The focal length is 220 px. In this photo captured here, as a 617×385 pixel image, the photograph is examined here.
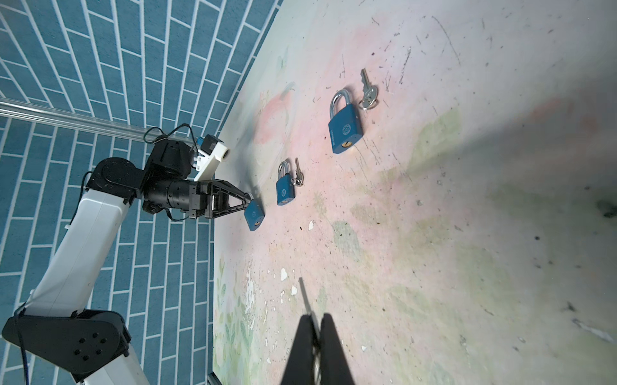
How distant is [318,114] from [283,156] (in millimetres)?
100

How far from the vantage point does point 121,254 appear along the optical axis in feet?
2.08

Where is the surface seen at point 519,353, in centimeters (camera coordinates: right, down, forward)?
(11.4, 7.8, 12.0)

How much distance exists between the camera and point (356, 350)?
0.21 meters

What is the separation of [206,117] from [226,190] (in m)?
0.42

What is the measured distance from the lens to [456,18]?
6.23 inches

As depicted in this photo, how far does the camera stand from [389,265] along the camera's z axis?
0.19 m

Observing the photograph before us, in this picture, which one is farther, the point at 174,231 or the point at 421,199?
the point at 174,231

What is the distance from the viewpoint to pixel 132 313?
61.7 centimetres

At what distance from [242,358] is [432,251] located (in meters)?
0.47

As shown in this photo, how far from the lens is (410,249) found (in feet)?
0.57

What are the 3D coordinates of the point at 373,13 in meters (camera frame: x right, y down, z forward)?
(0.061, -0.180, 0.223)

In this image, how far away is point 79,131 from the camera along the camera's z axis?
648mm

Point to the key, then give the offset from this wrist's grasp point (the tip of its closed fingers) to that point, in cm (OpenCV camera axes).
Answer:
(304, 297), offset (-1.1, 6.7, 19.2)

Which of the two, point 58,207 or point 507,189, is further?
point 58,207

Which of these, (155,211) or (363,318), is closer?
(363,318)

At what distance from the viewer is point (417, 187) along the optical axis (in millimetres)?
172

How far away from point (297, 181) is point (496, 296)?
24.4 cm
